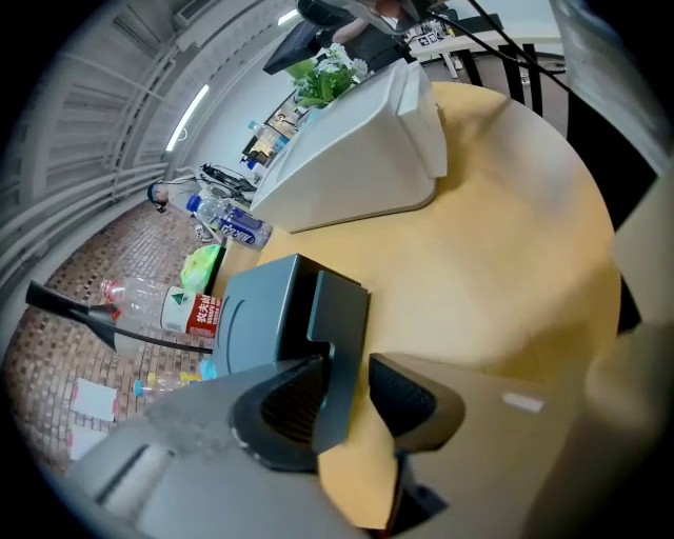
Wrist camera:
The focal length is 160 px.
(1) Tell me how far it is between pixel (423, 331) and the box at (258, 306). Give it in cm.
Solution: approx 12.0 centimeters
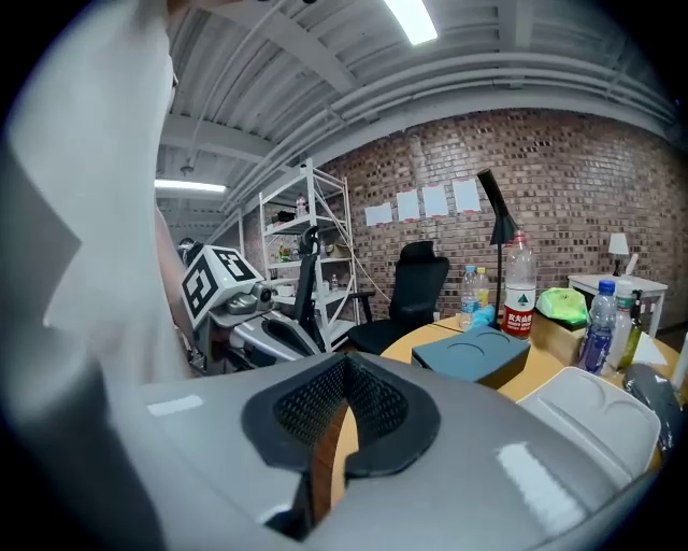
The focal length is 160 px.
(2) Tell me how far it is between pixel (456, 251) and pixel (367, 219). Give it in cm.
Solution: approx 97.0 centimeters
